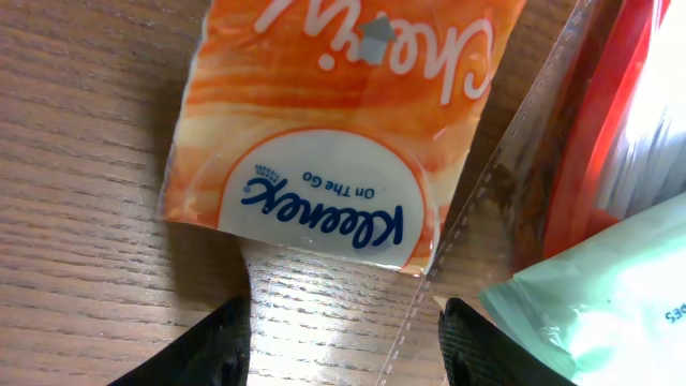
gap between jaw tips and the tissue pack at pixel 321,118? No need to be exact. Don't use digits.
six centimetres

